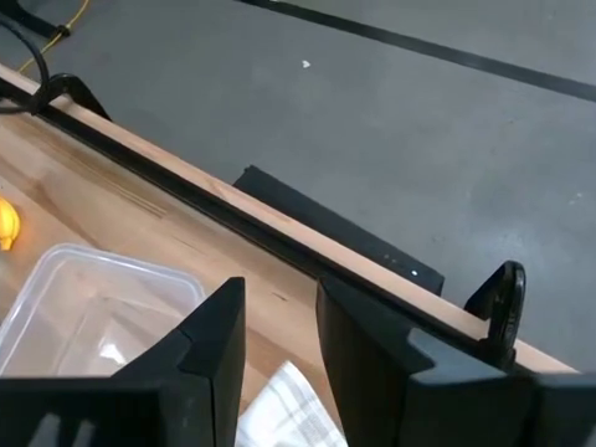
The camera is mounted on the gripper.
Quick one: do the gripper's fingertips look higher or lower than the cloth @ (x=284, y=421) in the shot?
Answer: Higher
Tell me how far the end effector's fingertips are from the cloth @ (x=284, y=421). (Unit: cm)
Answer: Approximately 23.7 cm
